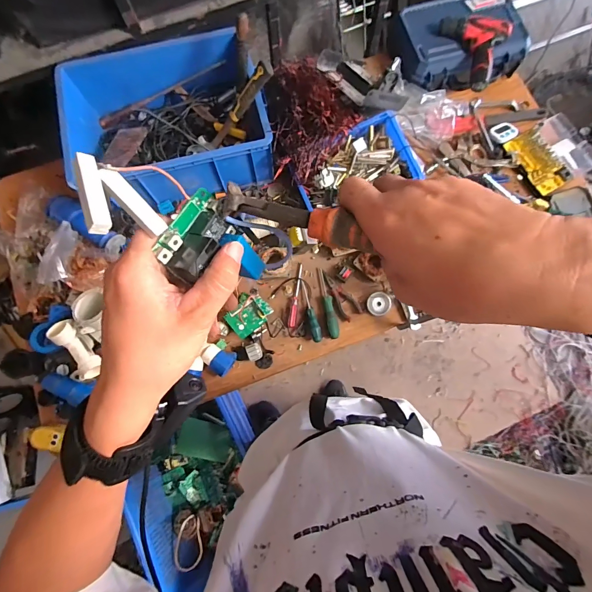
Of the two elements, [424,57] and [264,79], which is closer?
[264,79]

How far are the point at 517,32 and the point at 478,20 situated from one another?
0.134 metres

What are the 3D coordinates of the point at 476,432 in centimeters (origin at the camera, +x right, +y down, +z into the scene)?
(81.5, 61.6, 151.7)

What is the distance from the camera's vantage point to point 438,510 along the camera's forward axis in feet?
0.971

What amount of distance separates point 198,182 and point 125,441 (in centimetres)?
84.6

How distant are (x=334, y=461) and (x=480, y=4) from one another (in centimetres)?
131.0

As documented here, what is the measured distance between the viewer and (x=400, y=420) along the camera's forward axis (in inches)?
21.65

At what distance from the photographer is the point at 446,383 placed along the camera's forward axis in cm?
156.5

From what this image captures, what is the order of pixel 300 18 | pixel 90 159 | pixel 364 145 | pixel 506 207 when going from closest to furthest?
pixel 506 207, pixel 90 159, pixel 364 145, pixel 300 18

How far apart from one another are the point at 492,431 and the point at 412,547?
157.3cm

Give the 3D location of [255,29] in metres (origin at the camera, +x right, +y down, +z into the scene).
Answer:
(-0.140, -0.922, 1.164)

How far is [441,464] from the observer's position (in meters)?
0.386

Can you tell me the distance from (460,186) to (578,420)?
198.3 cm

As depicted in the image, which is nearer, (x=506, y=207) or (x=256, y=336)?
(x=506, y=207)

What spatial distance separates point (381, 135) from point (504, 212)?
2.765 feet

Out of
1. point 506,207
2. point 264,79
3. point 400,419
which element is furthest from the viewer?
point 264,79

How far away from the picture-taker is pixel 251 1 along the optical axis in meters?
0.911

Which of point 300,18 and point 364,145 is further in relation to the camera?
point 300,18

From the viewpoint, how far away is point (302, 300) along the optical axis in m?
0.898

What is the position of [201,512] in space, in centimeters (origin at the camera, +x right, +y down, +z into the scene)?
(-35.0, 80.1, 124.5)

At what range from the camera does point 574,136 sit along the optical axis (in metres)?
1.011

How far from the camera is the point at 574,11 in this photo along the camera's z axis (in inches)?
69.43

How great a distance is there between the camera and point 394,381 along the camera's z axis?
150.5cm
